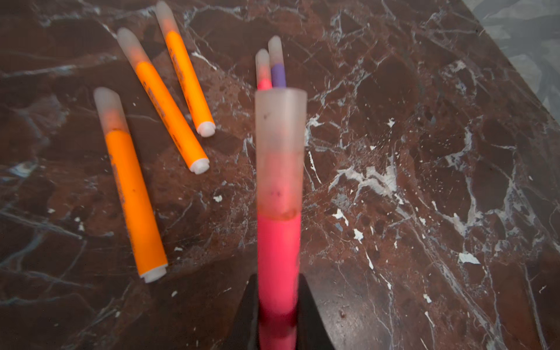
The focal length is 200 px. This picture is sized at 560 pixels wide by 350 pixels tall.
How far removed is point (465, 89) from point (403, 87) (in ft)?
0.45

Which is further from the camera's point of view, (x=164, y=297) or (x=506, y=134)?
(x=506, y=134)

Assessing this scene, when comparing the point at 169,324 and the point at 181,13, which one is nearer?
the point at 169,324

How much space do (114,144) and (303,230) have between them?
152 millimetres

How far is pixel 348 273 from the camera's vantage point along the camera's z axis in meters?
0.17

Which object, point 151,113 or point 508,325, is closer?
point 151,113

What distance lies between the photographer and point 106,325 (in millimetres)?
115

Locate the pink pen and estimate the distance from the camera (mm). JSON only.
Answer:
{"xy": [277, 248], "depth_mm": 66}

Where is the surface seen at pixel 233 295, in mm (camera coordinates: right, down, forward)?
(-32, 80, 138)

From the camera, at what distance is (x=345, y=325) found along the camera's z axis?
0.497ft

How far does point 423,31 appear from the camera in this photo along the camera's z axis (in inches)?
13.57

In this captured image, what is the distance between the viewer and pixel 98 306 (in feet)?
0.38

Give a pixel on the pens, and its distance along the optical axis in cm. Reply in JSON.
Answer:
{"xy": [165, 111], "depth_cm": 15.5}

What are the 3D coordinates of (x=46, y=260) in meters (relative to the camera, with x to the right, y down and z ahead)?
(-0.139, 0.048, 0.117)

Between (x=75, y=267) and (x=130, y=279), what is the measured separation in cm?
3.1

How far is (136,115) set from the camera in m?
0.16

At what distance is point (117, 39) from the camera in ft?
0.58

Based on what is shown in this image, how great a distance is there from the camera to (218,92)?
188 mm

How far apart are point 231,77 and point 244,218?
0.13m
